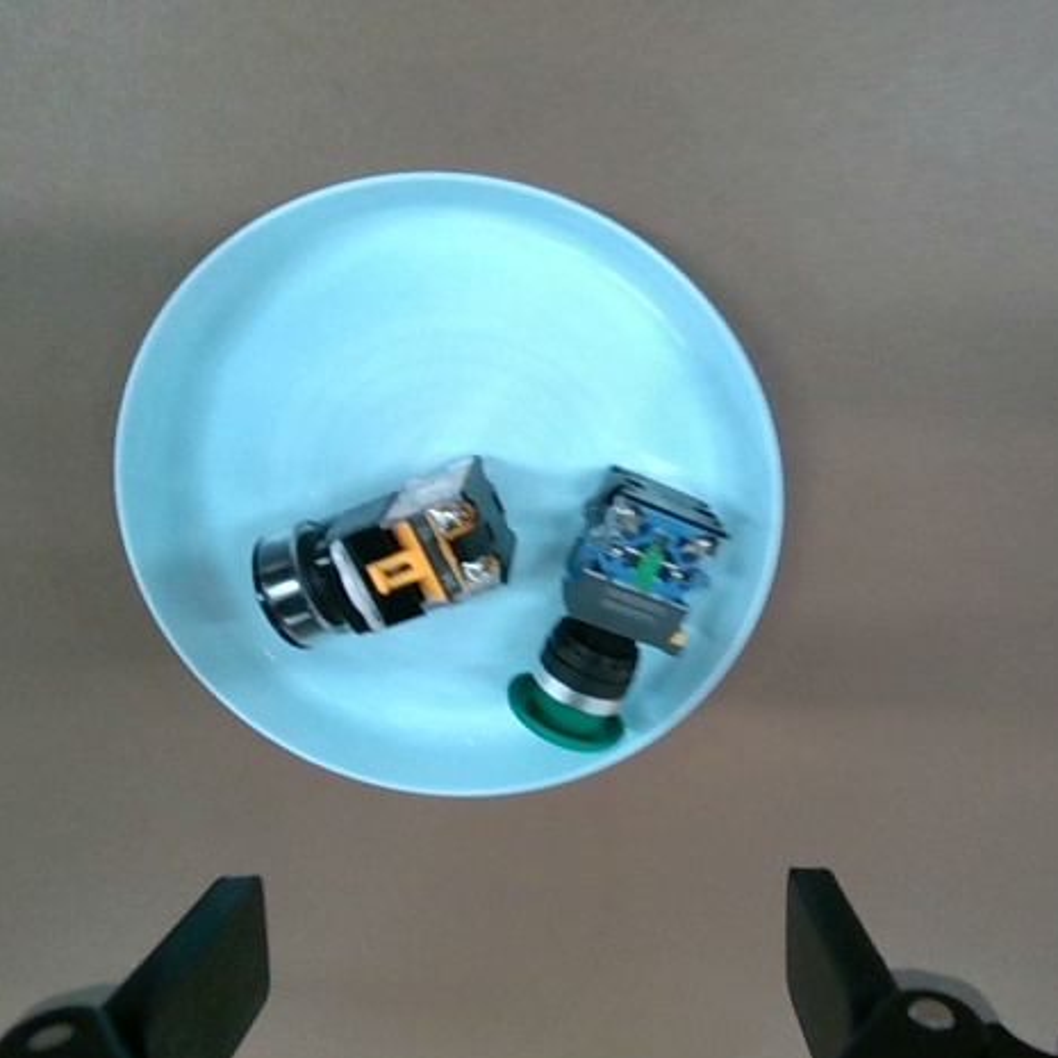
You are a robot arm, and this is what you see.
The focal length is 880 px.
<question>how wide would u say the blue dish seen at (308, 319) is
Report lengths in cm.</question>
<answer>18.4 cm.</answer>
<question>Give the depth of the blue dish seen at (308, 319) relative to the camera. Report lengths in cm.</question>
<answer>24.3 cm.</answer>
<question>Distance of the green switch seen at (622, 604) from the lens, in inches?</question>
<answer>9.7 in.</answer>
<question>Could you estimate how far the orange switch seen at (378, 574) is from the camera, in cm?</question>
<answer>23.4 cm.</answer>
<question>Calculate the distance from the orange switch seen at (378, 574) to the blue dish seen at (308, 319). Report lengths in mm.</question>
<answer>74 mm.</answer>
